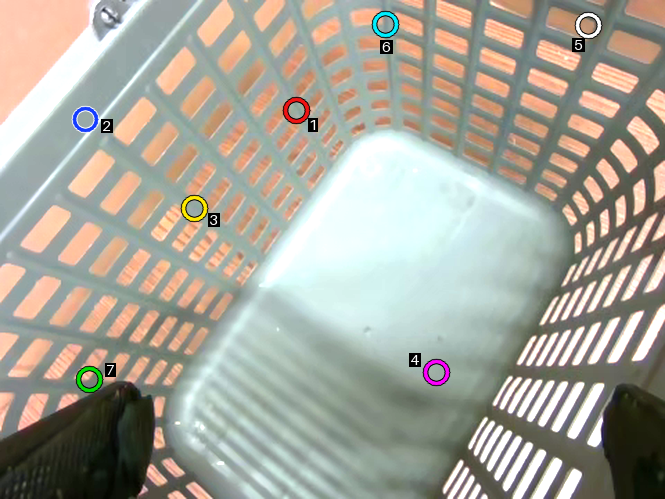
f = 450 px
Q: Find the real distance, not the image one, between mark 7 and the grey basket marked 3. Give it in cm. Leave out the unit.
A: 11.7
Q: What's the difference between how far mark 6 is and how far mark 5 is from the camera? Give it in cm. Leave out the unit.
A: 7.7
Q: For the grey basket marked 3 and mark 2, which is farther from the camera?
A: grey basket marked 3
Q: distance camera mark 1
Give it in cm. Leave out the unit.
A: 31.2
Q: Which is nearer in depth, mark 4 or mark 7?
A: mark 7
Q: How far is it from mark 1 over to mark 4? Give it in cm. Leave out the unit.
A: 21.0
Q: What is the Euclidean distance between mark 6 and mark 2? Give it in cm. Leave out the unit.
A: 18.4
